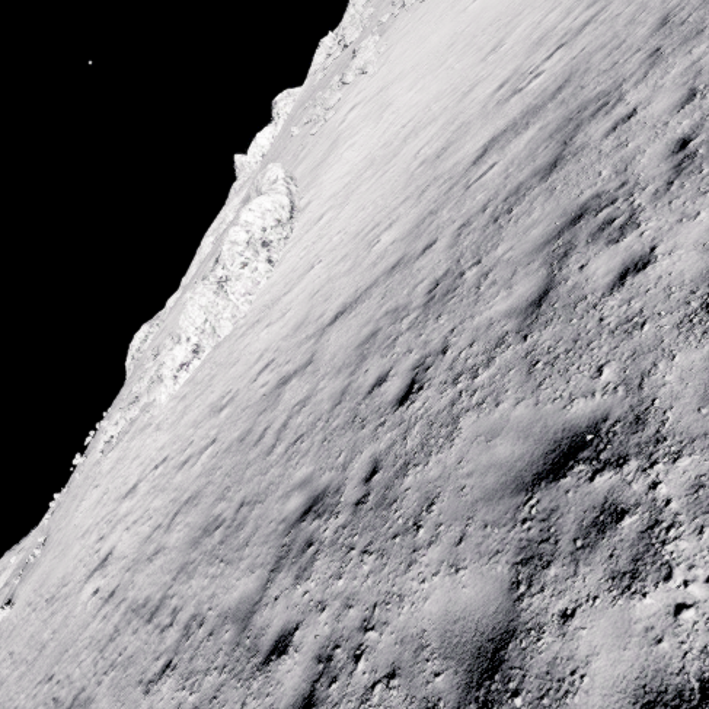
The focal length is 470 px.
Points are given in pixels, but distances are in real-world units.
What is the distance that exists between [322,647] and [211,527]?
18.5ft

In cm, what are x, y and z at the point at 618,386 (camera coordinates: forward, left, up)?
(434, -231, -27)

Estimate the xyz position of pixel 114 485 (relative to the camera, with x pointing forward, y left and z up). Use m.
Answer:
(19.76, 10.52, -5.68)

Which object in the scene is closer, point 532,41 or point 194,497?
point 194,497

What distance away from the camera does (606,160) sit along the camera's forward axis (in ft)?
24.1

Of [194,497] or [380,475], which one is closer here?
[380,475]

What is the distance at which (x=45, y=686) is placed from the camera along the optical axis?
39.0 ft

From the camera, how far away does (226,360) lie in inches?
725

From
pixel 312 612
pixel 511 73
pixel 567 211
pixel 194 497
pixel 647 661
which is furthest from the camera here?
pixel 511 73

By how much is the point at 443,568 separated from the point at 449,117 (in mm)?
16465

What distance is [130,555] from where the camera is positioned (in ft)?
43.6

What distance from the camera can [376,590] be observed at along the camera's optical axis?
4.94 meters

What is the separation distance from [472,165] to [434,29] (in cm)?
1815

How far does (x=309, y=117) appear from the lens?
31520 mm

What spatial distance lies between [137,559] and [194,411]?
6029 mm

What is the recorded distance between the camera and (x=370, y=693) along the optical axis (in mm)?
4188

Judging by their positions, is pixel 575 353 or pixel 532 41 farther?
pixel 532 41

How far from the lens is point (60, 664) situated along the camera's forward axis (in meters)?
12.1

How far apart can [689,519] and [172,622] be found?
843 centimetres

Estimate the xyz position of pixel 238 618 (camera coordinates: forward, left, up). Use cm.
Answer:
(676, 170, -378)

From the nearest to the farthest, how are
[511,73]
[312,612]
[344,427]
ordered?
[312,612] → [344,427] → [511,73]

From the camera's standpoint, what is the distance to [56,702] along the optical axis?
10626 millimetres

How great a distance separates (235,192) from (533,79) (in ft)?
105
